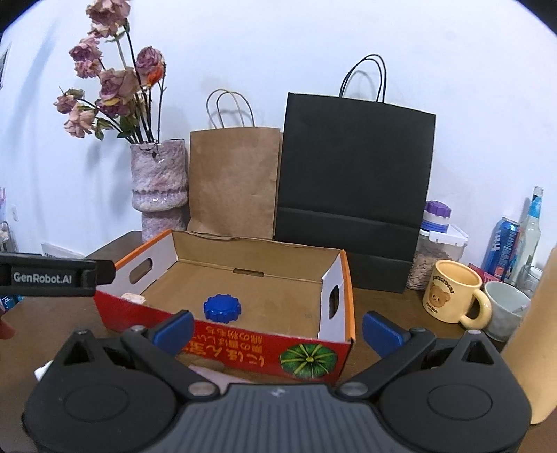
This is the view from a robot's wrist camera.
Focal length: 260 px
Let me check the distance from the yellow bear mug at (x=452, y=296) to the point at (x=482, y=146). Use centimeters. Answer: 35.0 centimeters.
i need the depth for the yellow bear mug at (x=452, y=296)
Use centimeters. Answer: 34.6 centimeters.
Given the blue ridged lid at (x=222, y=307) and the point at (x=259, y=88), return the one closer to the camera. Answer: The blue ridged lid at (x=222, y=307).
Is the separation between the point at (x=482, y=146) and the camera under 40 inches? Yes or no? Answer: Yes.
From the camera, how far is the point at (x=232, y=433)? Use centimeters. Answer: 4.1 centimeters.
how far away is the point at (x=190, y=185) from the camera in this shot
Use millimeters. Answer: 541 millimeters.
